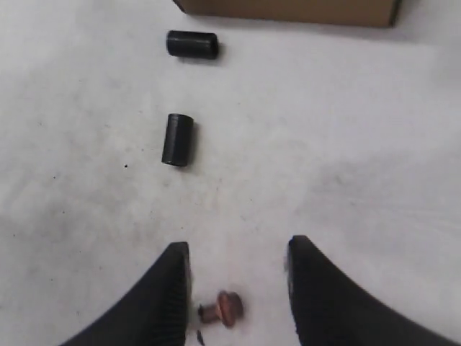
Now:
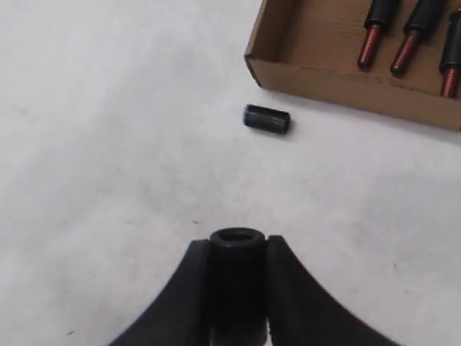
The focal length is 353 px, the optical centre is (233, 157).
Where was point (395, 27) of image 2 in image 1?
out of view
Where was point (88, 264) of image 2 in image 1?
[1, 215]
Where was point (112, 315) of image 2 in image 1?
[36, 267]
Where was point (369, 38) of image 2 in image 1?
out of view
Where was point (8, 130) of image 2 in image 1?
out of view
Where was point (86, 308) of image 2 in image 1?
[6, 264]
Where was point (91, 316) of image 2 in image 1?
[12, 271]
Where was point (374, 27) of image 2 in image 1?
out of view
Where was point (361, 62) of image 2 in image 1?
out of view
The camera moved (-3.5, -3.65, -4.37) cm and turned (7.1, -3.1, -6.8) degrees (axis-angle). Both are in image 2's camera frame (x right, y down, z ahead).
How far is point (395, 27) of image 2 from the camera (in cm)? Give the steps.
In image 1: out of view, so can't triangulate
Estimated depth: about 27.8 cm
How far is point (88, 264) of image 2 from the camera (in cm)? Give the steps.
In image 1: (1, 215)
Lens distortion: small
With the camera's turn undone = (1, 215) rotated by (-7.1, 3.1, 6.8) degrees = (15, 231)
Shift in x = 15 - 88 = -73 px
Pixels from centre = 15 - 233 = -218 px
Depth = (focal length * move right - pixels from centre * move ahead) / shift = (353 * (-3.5) - (-218) * (-4.37)) / (-73) = (-1235.5 - 952.66) / (-73) = -2188.16 / (-73) = 30.0 cm
